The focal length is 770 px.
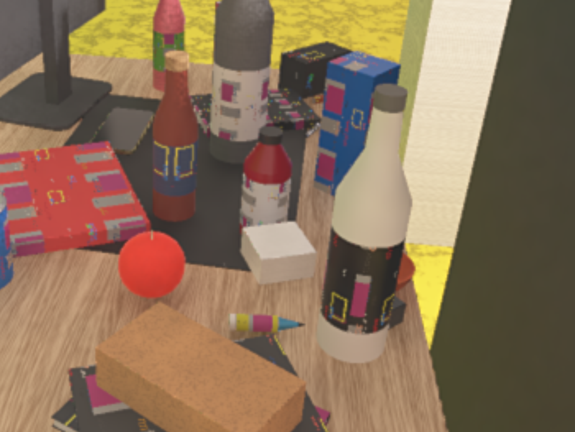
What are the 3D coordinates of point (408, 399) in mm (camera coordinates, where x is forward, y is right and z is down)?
(808, 121, 186)

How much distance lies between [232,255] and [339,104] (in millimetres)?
267

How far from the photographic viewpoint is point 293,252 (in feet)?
3.092

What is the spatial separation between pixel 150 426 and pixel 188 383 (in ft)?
0.196

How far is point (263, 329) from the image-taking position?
86.4 centimetres

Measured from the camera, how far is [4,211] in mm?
845

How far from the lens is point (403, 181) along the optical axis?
2.485 feet

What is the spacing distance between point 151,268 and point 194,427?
23.6 cm

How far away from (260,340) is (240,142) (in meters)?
0.446

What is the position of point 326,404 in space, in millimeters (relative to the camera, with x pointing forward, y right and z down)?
(789, 38, 189)

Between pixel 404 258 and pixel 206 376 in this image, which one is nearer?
pixel 206 376

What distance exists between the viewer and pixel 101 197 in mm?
1038

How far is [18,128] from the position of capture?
4.097 ft

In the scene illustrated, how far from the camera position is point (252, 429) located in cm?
64.9

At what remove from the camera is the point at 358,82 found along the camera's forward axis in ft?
3.430

